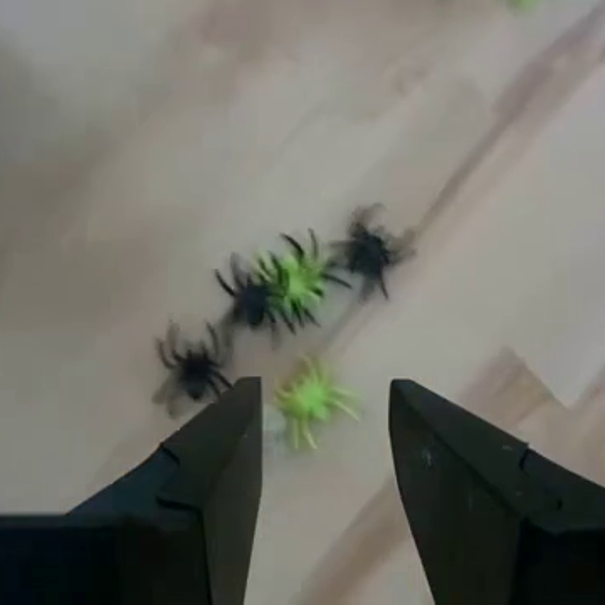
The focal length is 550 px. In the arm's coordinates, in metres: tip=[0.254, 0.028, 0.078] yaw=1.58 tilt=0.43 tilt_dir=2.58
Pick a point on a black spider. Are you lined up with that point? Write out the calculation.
Black spider: pixel (197, 363)
Spot straight below the gripper: (250, 365)
Offset right in the image ≈ -0.019 m
Offset up in the image ≈ 0.001 m
Image right, in the arm's axes = (cos(yaw), sin(yaw)) = (cos(1.58), sin(1.58)) = (-0.009, 1.000)
Image up, in the arm's axes = (-sin(yaw), cos(yaw)) = (-1.000, -0.009)
Move = offset right · image right + offset up · image up = -0.019 · (-0.009, 1.000) + 0.001 · (-1.000, -0.009) = (-0.001, -0.019) m
New position = tip + move = (0.254, 0.028) + (-0.001, -0.019) = (0.253, 0.009) m
Length of the move = √((-0.001)² + (-0.019)²) = 0.019 m
Lined up (within 0.02 m)? 0.019 < 0.02, so yes
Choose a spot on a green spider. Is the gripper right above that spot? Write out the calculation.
Green spider: pixel (313, 397)
Spot straight below the gripper: (250, 365)
Offset right in the image ≈ 0.023 m
Offset up in the image ≈ -0.012 m
Image right, in the arm's axes = (cos(yaw), sin(yaw)) = (cos(1.58), sin(1.58)) = (-0.009, 1.000)
Image up, in the arm's axes = (-sin(yaw), cos(yaw)) = (-1.000, -0.009)
Move = offset right · image right + offset up · image up = 0.023 · (-0.009, 1.000) + (-0.012) · (-1.000, -0.009) = (0.012, 0.023) m
New position = tip + move = (0.254, 0.028) + (0.012, 0.023) = (0.266, 0.051) m
Length of the move = √(0.012² + 0.023²) = 0.026 m
Lined up (within 0.02 m)? 0.026 ≥ 0.02, so no
